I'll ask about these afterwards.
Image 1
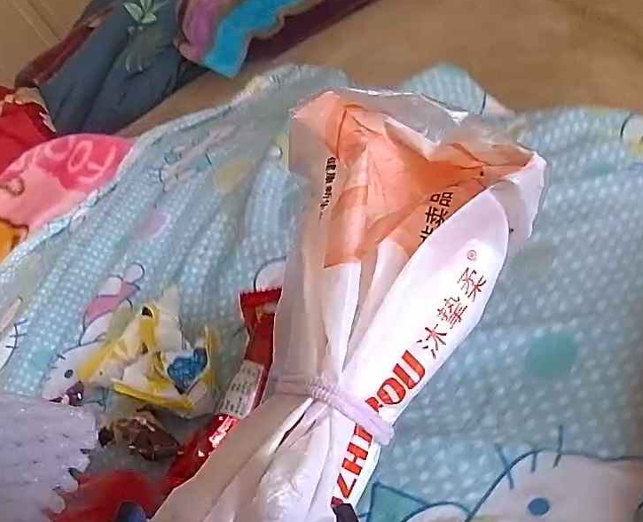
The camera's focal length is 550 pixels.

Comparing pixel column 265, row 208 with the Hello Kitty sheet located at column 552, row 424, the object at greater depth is pixel column 265, row 208.
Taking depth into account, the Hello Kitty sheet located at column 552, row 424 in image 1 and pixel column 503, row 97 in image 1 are 25.8cm apart.
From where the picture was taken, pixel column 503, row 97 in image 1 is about 35.8cm away.
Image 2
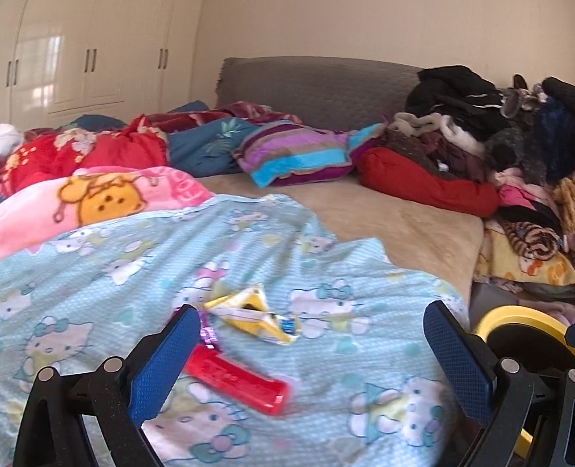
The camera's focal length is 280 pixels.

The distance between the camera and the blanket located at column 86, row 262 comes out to 35.0cm.
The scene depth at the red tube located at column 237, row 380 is 20.5cm.
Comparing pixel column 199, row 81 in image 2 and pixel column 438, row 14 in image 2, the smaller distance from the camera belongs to pixel column 438, row 14 in image 2.
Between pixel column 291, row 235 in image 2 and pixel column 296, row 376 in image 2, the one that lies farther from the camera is pixel column 291, row 235 in image 2.
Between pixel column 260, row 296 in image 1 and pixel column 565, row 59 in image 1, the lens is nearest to pixel column 260, row 296 in image 1.
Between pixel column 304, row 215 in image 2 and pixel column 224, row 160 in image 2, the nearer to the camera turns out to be pixel column 304, row 215 in image 2.
